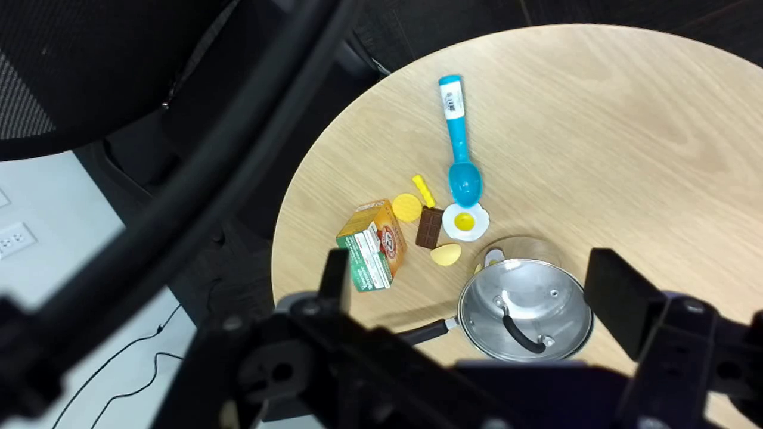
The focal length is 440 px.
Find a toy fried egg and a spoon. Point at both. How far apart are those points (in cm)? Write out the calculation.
Toy fried egg: at (465, 221), depth ≈ 65.6 cm
Spoon: at (465, 177), depth ≈ 61.3 cm
Offset across the image ≈ 6.2 cm
Depth offset = 65.6 − 61.3 = 4.3 cm
Distance = √(offset across the image² + depth offset²) = √(6.2² + 4.3²) = 7.5 cm
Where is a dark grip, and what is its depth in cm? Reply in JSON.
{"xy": [536, 347], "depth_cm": 60.2}
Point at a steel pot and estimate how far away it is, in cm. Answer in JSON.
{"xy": [523, 316], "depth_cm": 68.8}
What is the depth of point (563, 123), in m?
0.573
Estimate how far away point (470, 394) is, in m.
0.077
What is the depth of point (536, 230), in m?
0.643
